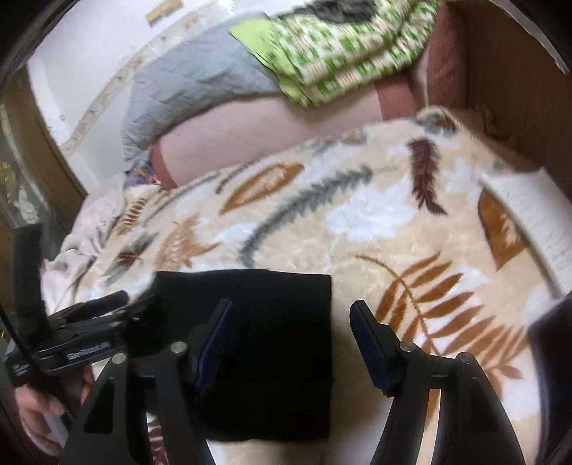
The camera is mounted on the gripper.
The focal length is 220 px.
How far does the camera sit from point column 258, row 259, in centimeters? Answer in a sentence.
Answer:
Point column 258, row 259 is at a depth of 25.7 cm.
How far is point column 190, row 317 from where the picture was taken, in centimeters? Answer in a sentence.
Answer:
Measured from the camera, point column 190, row 317 is 15.6 cm away.
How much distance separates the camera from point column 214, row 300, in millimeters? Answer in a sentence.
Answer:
The estimated depth of point column 214, row 300 from the camera is 160 mm.
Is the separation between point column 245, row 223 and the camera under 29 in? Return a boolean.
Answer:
True
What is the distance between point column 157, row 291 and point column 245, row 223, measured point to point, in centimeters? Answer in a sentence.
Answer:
The real-world distance between point column 157, row 291 and point column 245, row 223 is approximately 16.3 cm.
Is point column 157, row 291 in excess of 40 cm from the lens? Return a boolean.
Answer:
False
